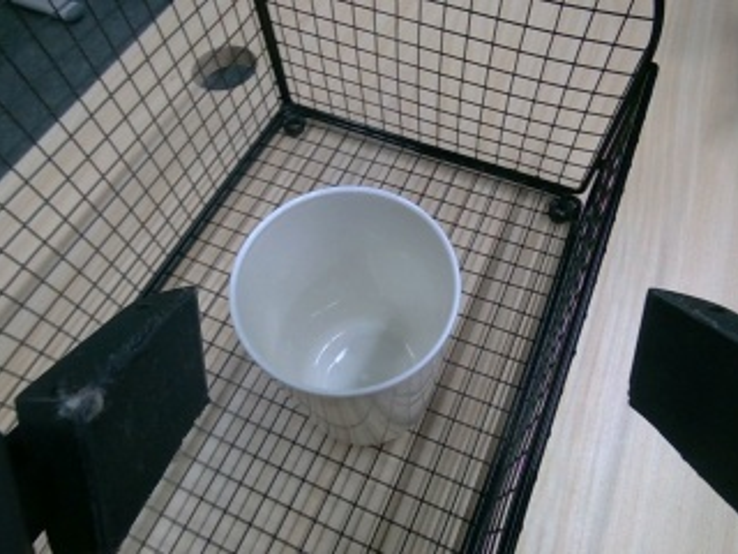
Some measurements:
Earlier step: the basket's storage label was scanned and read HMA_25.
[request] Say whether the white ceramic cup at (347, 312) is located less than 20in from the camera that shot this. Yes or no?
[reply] yes
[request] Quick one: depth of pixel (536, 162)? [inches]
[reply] 12.3in
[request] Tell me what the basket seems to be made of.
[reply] Black metal wire
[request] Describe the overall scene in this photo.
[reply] An empty white cup stands upright inside a black wire basket on a light wood-grain surface. Two dark gripper fingers reach in from the left and right edges of the view. A round hole in the surface and a patch of dark floor are visible toward the upper left.
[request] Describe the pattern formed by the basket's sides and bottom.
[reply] The thin black wires cross to form a grid of small openings.
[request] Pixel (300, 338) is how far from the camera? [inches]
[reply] 9.2in
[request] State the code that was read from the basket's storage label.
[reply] HMA_25
